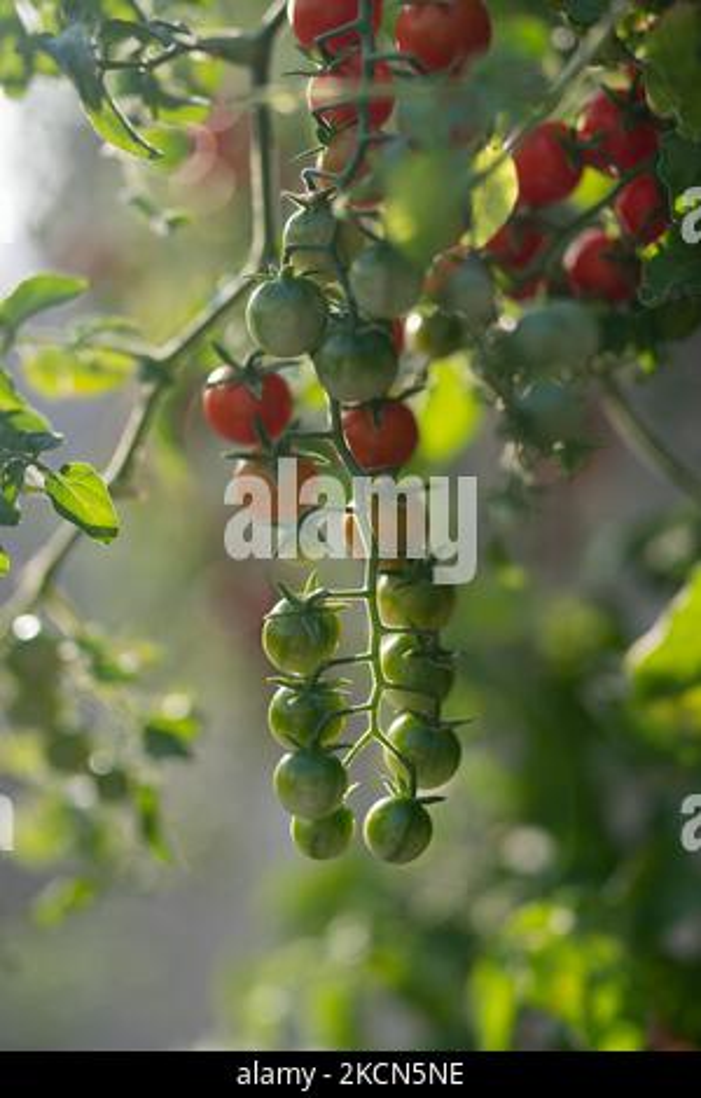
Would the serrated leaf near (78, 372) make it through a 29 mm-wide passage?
yep
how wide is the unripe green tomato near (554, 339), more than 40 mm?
nope
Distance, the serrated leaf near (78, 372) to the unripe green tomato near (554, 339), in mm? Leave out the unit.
293
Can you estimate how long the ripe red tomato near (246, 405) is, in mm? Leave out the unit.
28
